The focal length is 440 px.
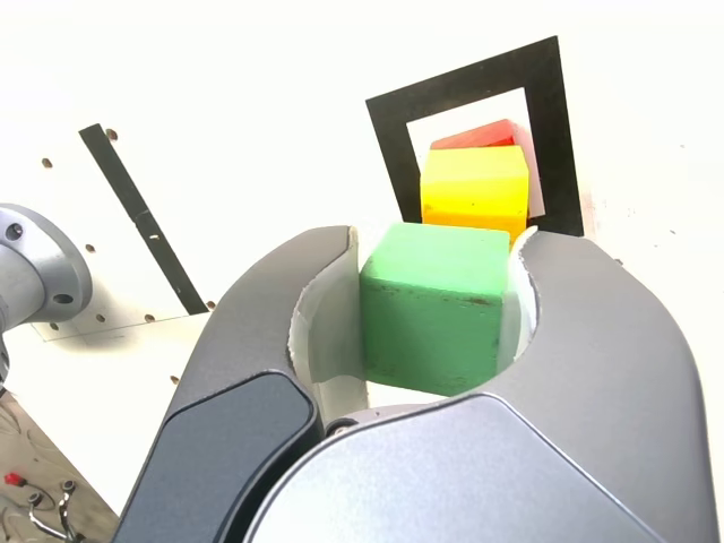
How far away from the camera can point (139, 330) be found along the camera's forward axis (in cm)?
37.3

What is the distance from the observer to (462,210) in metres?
0.172

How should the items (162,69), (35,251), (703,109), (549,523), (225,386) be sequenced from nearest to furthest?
(549,523) < (225,386) < (703,109) < (162,69) < (35,251)

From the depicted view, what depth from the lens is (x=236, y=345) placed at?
8.0cm

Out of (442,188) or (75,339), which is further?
(75,339)

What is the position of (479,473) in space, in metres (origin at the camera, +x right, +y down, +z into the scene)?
(0.015, 0.024, 0.053)

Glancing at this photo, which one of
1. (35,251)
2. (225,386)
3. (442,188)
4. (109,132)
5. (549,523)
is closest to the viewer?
(549,523)

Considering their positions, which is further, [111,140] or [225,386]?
[111,140]

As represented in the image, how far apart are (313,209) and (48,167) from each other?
19.7 centimetres

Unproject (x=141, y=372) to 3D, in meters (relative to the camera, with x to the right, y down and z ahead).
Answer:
(-0.198, 0.092, 0.401)

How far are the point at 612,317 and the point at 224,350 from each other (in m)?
0.067

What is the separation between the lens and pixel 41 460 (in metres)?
2.072

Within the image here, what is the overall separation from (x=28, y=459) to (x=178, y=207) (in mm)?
2493

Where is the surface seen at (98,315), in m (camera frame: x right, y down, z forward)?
(-0.221, 0.037, 0.374)

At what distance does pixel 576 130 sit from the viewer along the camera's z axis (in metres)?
0.223

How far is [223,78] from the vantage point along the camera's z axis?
0.251 metres

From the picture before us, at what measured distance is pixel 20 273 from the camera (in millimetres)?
322

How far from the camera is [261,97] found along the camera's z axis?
0.251 m

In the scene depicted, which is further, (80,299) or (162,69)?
(80,299)

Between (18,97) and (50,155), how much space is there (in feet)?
0.125

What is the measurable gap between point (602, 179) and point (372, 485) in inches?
9.10

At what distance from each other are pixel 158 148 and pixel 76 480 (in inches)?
94.26

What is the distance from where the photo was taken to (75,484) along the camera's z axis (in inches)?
80.88
